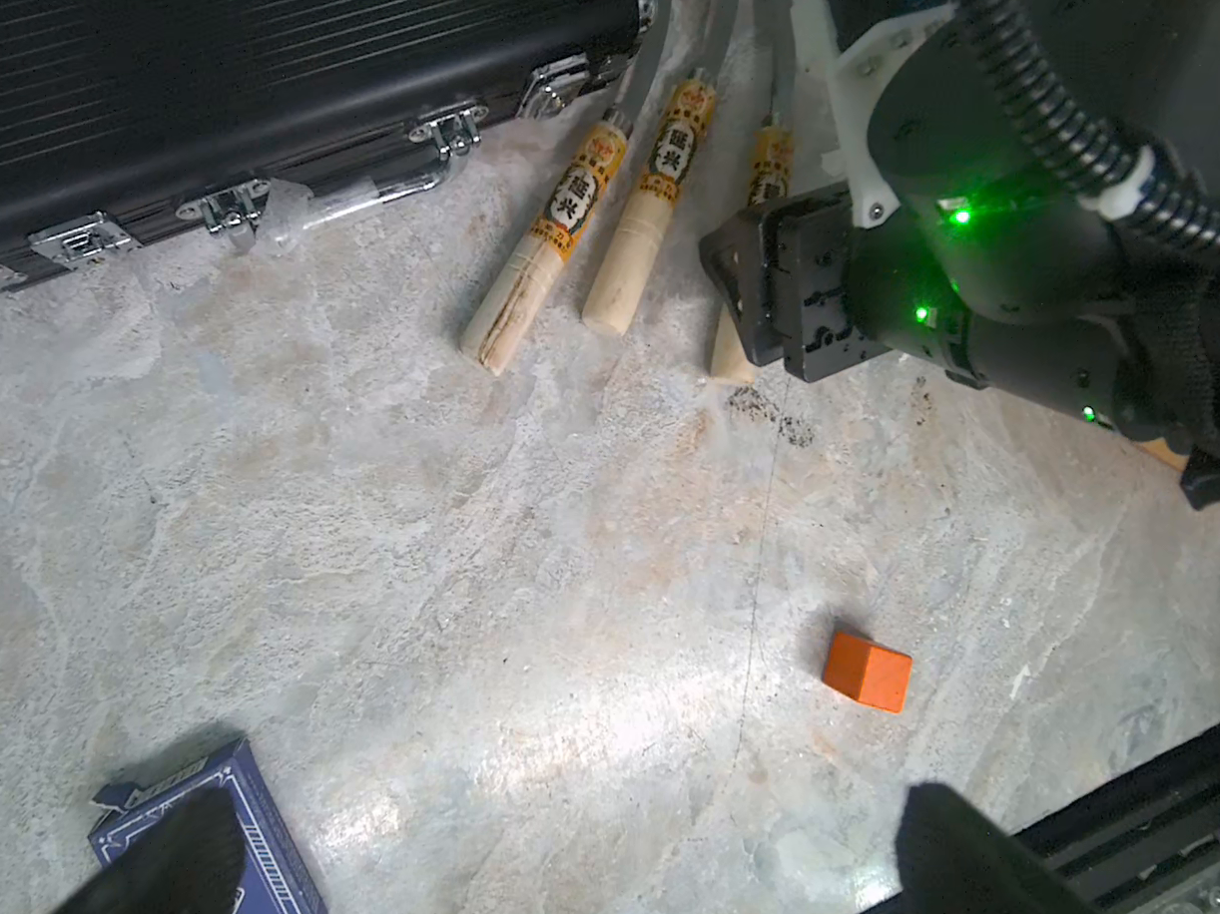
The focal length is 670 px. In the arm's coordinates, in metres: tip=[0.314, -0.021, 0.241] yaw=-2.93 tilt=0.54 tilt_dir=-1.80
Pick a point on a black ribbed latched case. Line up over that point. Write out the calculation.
Black ribbed latched case: at (192, 6)
Spot straight below the gripper: (445, 548)
Gap right in the picture ≈ -0.094 m
Gap up in the picture ≈ 0.194 m
Picture right, in the arm's axes = (cos(yaw), sin(yaw)) = (cos(-2.93), sin(-2.93)) = (-0.978, -0.210)
Picture up, in the arm's axes = (-sin(yaw), cos(yaw)) = (0.210, -0.978)
Move = gap right × picture right + gap up × picture up = -0.094 × (-0.978, -0.210) + 0.194 × (0.210, -0.978) = (0.133, -0.170) m
New position = tip + move = (0.314, -0.021) + (0.133, -0.170) = (0.447, -0.191) m
Length of the move = √(0.133² + (-0.170)²) = 0.216 m
Already lined up (within 0.02 m)? 0.216 ≥ 0.02, so no
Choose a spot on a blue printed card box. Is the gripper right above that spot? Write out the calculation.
Blue printed card box: at (274, 875)
Spot straight below the gripper: (445, 548)
Gap right in the picture ≈ -0.074 m
Gap up in the picture ≈ -0.124 m
Picture right, in the arm's axes = (cos(yaw), sin(yaw)) = (cos(-2.93), sin(-2.93)) = (-0.978, -0.210)
Picture up, in the arm's axes = (-sin(yaw), cos(yaw)) = (0.210, -0.978)
Move = gap right × picture right + gap up × picture up = -0.074 × (-0.978, -0.210) + (-0.124) × (0.210, -0.978) = (0.046, 0.137) m
New position = tip + move = (0.314, -0.021) + (0.046, 0.137) = (0.360, 0.116) m
Length of the move = √(0.046² + 0.137²) = 0.145 m
Lined up (within 0.02 m)? 0.145 ≥ 0.02, so no
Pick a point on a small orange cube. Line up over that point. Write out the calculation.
Small orange cube: at (866, 671)
Spot straight below the gripper: (445, 548)
Gap right in the picture ≈ 0.218 m
Gap up in the picture ≈ -0.066 m
Picture right, in the arm's axes = (cos(yaw), sin(yaw)) = (cos(-2.93), sin(-2.93)) = (-0.978, -0.210)
Picture up, in the arm's axes = (-sin(yaw), cos(yaw)) = (0.210, -0.978)
Move = gap right × picture right + gap up × picture up = 0.218 × (-0.978, -0.210) + (-0.066) × (0.210, -0.978) = (-0.227, 0.019) m
New position = tip + move = (0.314, -0.021) + (-0.227, 0.019) = (0.087, -0.002) m
Length of the move = √((-0.227)² + 0.019²) = 0.228 m
Already lined up (within 0.02 m)? 0.228 ≥ 0.02, so no
